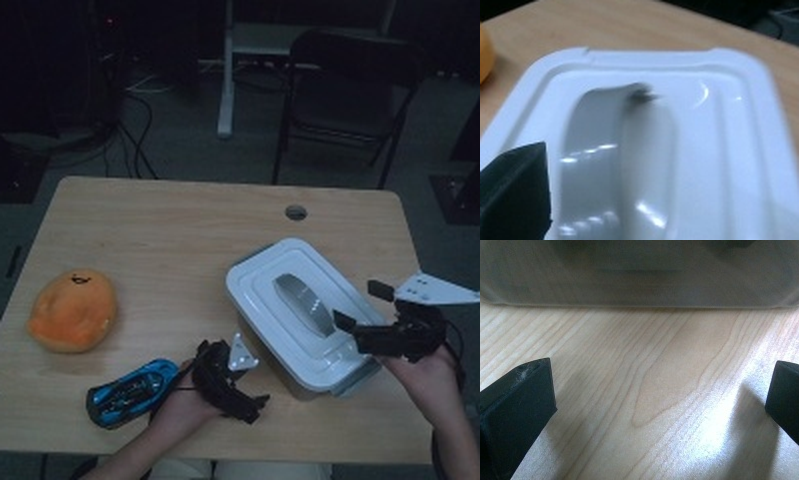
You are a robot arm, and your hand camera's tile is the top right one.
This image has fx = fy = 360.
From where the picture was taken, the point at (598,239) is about 13.2 cm away.
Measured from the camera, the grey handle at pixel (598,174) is 13.8 cm away.
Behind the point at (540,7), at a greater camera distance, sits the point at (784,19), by 129.5 cm.
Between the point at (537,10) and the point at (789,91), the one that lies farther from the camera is the point at (537,10).
